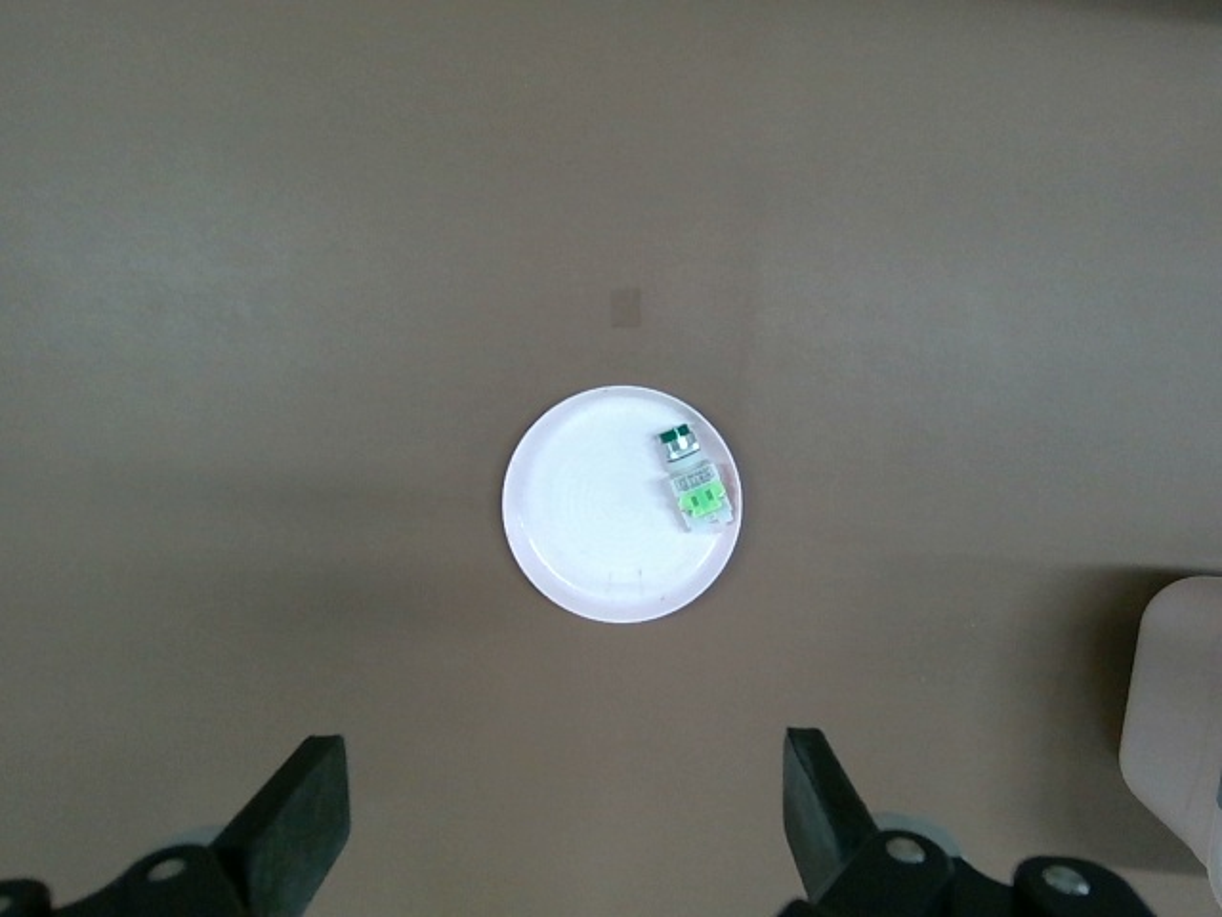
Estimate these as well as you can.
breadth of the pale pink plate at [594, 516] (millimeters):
186
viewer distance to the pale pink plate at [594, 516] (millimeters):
584
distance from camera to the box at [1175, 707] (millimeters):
534
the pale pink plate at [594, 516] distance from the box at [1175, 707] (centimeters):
44.8
